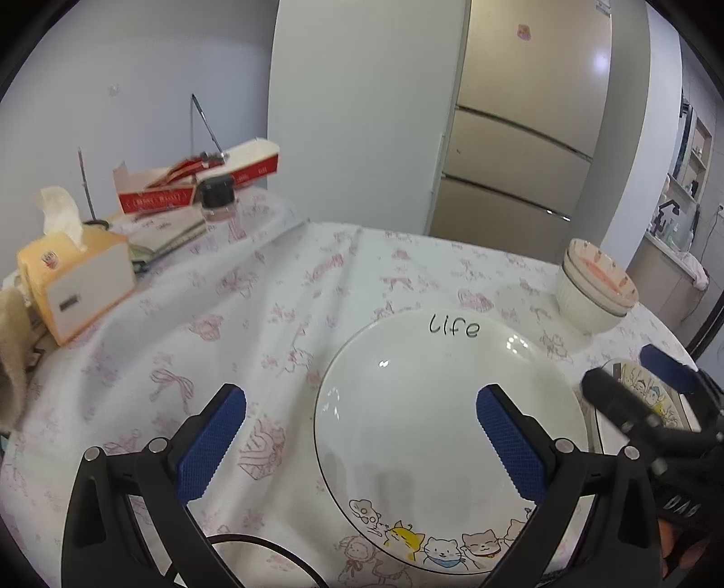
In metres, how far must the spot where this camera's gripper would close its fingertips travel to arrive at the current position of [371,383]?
0.083

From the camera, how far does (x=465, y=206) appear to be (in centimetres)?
87.8

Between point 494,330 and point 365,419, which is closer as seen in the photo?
point 365,419

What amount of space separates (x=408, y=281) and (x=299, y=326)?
0.465 ft

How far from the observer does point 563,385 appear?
0.184m

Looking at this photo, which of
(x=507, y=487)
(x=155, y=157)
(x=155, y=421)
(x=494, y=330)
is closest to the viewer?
(x=155, y=421)

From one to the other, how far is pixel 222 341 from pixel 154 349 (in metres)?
0.056

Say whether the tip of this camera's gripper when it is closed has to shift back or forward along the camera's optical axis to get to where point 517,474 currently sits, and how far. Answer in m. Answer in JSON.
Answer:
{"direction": "back", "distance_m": 0.063}

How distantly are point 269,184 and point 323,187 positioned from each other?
36.1 centimetres

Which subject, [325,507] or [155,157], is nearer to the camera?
[325,507]

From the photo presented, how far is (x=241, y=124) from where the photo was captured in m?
2.510

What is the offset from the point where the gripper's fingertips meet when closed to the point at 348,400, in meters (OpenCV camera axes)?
(-0.009, 0.031, 0.054)

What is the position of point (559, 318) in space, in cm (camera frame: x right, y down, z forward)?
(26.5, 1.7, 30.5)

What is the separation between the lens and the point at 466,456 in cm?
17.0

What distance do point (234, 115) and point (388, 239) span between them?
3166 millimetres

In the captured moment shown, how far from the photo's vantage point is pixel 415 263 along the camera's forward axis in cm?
35.2

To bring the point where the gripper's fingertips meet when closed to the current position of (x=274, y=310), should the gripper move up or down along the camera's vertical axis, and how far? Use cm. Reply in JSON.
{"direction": "up", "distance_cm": 3.0}

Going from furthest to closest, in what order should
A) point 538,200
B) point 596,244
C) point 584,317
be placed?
point 596,244 > point 538,200 > point 584,317

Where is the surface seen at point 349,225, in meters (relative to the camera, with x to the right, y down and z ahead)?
(-0.019, -0.121, 0.407)

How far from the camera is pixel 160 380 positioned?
141 millimetres

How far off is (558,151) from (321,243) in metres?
0.880

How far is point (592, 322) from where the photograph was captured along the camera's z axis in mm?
254

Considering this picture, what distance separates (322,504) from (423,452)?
78mm

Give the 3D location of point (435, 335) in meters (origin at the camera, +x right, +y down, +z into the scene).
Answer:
(0.064, 0.027, 0.238)

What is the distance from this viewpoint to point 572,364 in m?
0.245

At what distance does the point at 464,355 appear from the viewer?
0.787ft

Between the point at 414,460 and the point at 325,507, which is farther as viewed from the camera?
the point at 414,460
